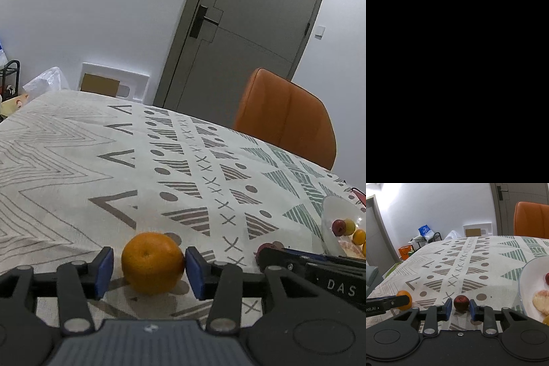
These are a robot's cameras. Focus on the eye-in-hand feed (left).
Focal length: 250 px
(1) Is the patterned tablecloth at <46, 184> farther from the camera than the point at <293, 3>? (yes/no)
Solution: No
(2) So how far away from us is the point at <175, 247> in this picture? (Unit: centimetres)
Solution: About 14.4 centimetres
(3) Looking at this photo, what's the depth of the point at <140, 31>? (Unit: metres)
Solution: About 1.330 metres
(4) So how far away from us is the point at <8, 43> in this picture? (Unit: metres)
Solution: About 1.180 metres
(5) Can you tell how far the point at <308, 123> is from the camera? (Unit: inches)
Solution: About 31.4 inches
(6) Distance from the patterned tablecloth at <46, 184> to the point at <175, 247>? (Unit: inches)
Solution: About 5.2 inches
